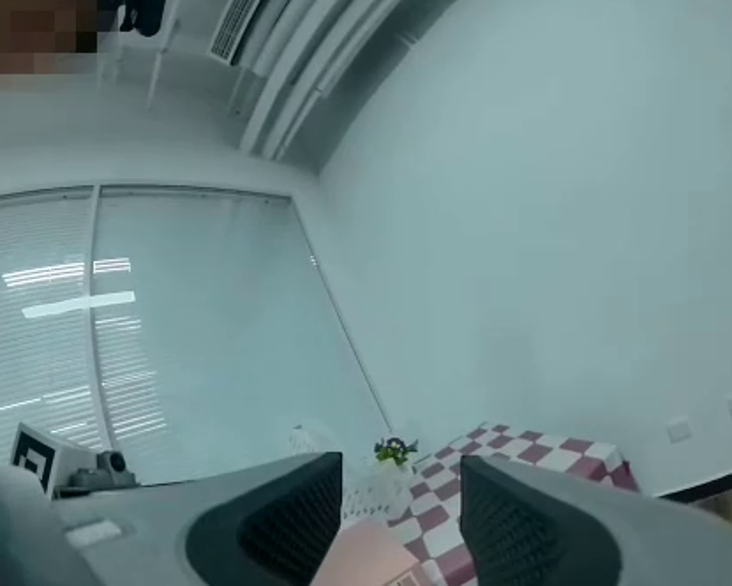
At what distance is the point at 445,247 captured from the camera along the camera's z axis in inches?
46.78

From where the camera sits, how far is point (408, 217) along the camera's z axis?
1346 millimetres

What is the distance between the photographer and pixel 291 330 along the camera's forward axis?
4.087 ft

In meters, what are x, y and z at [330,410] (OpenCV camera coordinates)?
(-0.168, 0.521, 1.127)

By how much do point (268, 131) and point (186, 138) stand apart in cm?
54.0

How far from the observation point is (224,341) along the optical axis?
103.5 centimetres

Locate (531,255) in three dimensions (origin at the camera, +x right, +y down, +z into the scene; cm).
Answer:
(62.6, -15.9, 90.3)

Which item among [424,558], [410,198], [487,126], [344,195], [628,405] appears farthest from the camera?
[344,195]

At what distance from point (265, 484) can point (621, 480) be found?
24.27 inches

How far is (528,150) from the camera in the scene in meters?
0.89

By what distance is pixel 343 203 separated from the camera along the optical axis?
1752mm

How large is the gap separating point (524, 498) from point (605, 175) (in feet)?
3.63

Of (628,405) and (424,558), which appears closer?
(424,558)

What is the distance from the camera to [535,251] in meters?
0.89

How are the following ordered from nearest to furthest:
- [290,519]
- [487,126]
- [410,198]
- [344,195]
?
1. [290,519]
2. [487,126]
3. [410,198]
4. [344,195]

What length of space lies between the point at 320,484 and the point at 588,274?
3.420 ft

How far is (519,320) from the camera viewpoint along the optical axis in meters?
0.94

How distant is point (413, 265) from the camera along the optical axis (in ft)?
4.34

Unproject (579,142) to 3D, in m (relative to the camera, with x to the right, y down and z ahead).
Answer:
(0.750, -0.581, 0.738)

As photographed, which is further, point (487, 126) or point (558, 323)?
point (487, 126)

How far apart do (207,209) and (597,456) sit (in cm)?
179.4

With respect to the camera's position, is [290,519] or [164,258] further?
[164,258]

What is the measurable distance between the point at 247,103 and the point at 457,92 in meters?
1.51
